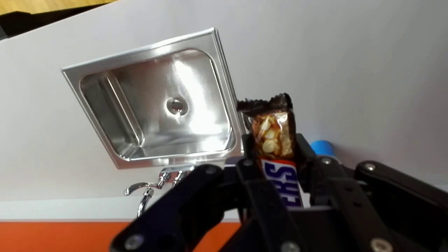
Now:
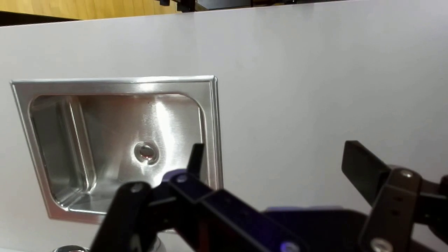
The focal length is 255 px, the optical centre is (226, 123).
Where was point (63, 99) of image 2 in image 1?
[102, 75]
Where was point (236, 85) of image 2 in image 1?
[233, 31]
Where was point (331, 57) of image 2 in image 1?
out of view
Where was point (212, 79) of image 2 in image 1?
[214, 31]
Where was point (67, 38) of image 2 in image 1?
[92, 24]
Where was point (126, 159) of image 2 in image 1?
[162, 115]
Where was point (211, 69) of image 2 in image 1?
[211, 21]
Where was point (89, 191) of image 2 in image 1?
[140, 145]
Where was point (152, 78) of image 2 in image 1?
[166, 41]
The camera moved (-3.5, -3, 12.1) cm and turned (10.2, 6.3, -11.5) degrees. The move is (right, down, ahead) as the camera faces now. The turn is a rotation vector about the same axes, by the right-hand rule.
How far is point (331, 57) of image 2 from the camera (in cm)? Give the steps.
Match in image 1: out of view, so can't triangulate
Estimated depth: about 42.1 cm
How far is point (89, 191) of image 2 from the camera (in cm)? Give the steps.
Match in image 1: (140, 145)
Lens distortion: small
Without the rotation = (140, 145) rotated by (-10.2, -6.3, 11.5) degrees = (97, 172)
Disparity in y = 172 - 191 = -19 px
Pixels from centre = 172 - 123 = 49 px
Depth = (focal length * move down - pixels from centre * move ahead) / disparity = (255 * (-3) - 49 * 12.1) / (-19) = (-765 - 592.9) / (-19) = -1357.9 / (-19) = 71.5 cm
